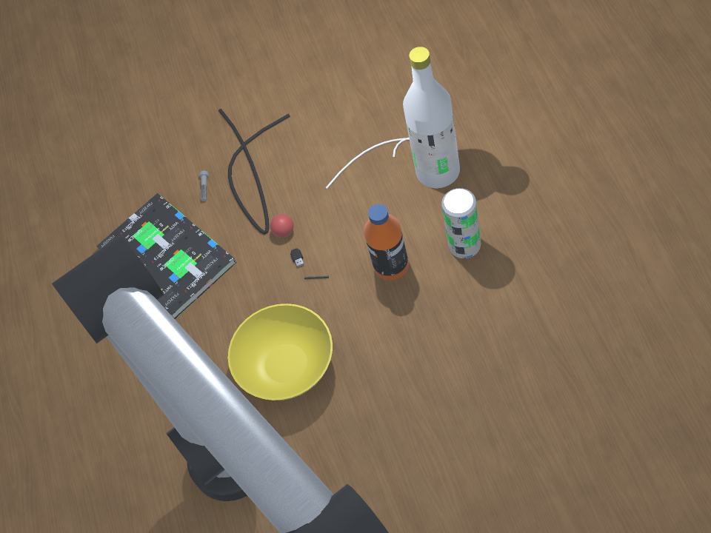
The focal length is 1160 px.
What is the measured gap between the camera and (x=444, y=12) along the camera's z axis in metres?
2.162

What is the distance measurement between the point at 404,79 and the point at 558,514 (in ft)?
2.777

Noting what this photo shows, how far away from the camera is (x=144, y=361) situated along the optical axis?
4.455ft

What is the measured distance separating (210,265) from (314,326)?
0.743 ft

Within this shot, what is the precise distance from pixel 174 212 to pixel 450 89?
536mm

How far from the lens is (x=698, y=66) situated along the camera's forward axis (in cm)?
200.9

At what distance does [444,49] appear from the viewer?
83.34 inches

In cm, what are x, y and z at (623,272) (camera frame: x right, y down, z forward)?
(42.3, 1.0, 183.1)

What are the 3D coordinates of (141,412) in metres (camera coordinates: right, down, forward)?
(-0.340, 0.232, 1.837)

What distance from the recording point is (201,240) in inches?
77.41

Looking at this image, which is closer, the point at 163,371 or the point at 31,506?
the point at 163,371

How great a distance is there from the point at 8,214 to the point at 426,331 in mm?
800

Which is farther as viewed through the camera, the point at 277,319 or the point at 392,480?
the point at 277,319

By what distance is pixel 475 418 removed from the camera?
5.725 ft

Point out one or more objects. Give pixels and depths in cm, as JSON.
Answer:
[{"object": "bolt", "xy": [204, 185], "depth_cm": 202.9}, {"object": "book", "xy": [173, 252], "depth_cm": 196.3}]

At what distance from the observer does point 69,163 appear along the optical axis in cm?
211.7

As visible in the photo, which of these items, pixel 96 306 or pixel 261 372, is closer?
pixel 96 306

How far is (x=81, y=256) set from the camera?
2.008 meters
